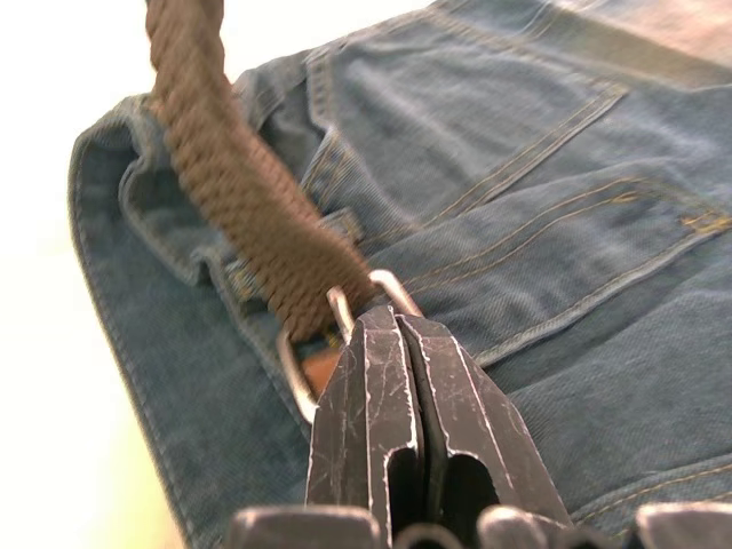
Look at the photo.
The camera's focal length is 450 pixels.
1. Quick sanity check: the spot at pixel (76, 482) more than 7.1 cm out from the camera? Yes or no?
Yes
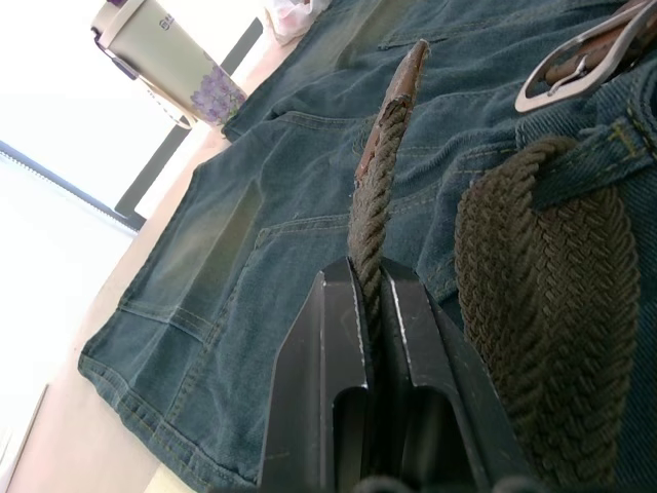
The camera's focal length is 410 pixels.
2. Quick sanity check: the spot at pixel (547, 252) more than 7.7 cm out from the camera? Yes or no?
Yes
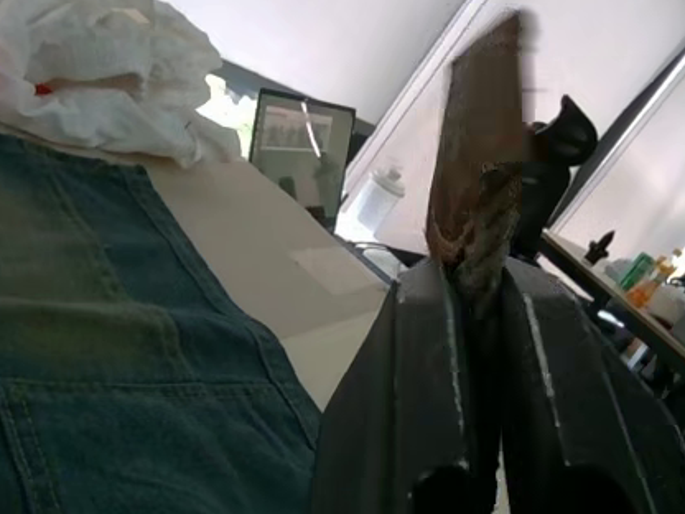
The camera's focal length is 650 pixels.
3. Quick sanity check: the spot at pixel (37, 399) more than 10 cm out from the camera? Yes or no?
Yes
